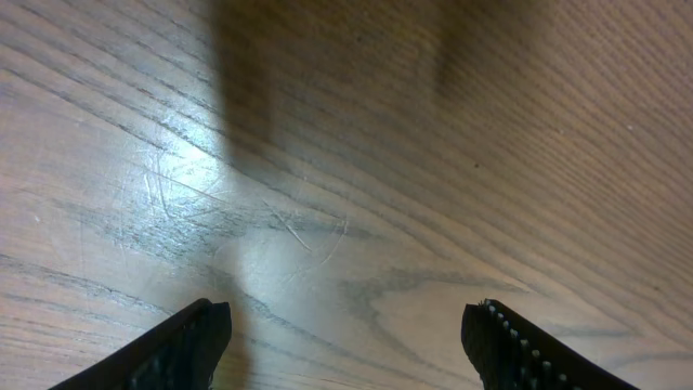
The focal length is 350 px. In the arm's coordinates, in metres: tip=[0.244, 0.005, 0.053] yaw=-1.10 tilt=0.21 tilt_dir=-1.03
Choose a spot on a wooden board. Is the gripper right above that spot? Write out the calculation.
Wooden board: pixel (344, 164)
Going straight down, the gripper lands at: (315, 209)
Gap right in the picture ≈ 0.013 m
Gap up in the picture ≈ 0.020 m
Picture right, in the arm's axes = (cos(yaw), sin(yaw)) = (cos(-1.10), sin(-1.10)) = (0.454, -0.891)
Picture up, in the arm's axes = (-sin(yaw), cos(yaw)) = (0.891, 0.454)
Move = gap right × picture right + gap up × picture up = 0.013 × (0.454, -0.891) + 0.020 × (0.891, 0.454) = (0.024, -0.003) m
Goal = tip + move = (0.244, 0.005) + (0.024, -0.003) = (0.268, 0.002) m
Length of the move = √(0.024² + (-0.003)²) = 0.024 m
Lined up (within 0.02 m)? 0.024 ≥ 0.02, so no
